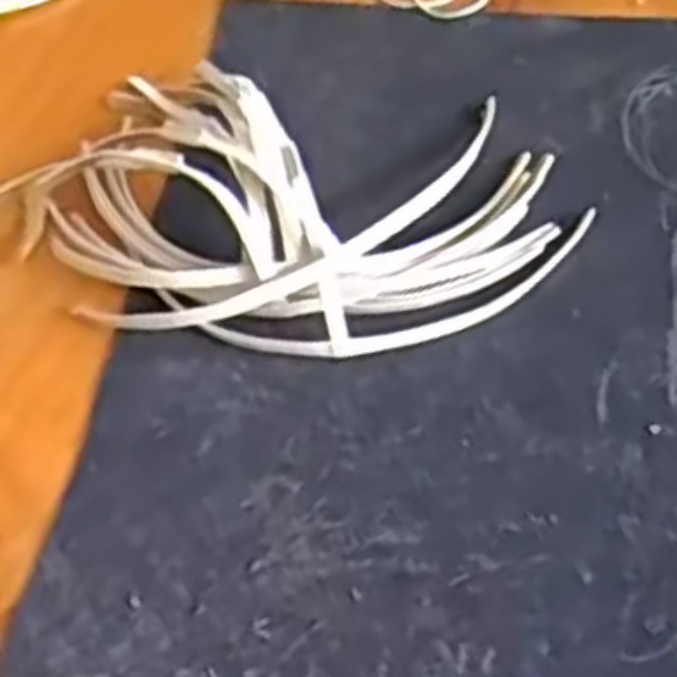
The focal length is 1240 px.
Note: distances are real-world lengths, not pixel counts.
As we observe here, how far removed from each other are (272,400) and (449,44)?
0.628 ft

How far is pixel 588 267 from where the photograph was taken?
48.2cm

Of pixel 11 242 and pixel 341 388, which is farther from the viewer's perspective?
pixel 11 242

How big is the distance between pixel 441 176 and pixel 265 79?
0.10 metres

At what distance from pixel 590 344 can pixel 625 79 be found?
136 millimetres

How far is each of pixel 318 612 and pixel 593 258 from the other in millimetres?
173

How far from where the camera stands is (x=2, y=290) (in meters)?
0.52

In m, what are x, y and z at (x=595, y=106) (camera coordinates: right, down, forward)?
(0.111, -0.101, 0.523)

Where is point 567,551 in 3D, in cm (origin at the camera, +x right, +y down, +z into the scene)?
(7.9, 7.3, 42.3)

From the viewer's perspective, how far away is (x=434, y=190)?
0.51m

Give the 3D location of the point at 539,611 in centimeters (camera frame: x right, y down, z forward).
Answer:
(6.8, 9.2, 41.5)

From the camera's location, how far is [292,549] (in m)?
0.44

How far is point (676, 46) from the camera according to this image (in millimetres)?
534

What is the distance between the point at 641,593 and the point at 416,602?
76 millimetres

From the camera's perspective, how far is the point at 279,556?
0.44 m

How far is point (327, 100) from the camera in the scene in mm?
554

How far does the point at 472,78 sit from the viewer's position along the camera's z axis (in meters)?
0.54

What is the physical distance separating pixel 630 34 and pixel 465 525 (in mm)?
247

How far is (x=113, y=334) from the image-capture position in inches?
19.61
